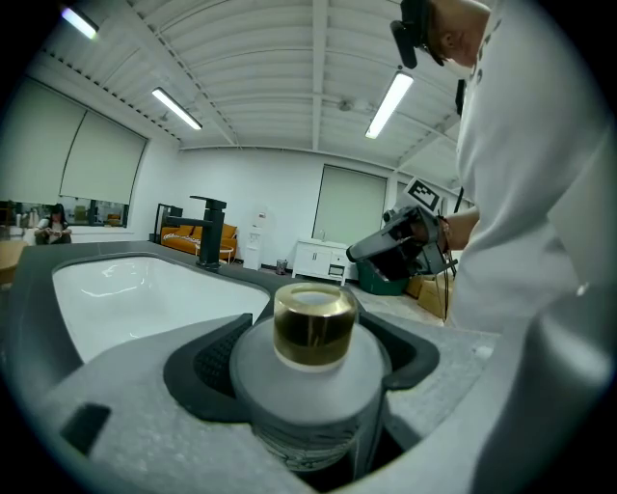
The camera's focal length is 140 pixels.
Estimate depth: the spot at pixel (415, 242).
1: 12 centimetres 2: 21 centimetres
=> 2
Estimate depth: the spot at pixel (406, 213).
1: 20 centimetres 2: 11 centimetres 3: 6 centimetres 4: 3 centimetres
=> 1
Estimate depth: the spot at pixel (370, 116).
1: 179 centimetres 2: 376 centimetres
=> 1
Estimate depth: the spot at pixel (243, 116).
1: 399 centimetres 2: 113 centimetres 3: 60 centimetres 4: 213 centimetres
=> 4
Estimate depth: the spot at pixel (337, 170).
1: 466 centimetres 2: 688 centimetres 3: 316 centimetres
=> 3
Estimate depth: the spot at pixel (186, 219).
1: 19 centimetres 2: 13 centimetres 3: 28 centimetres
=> 3
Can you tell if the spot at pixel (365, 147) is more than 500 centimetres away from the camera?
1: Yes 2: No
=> 2
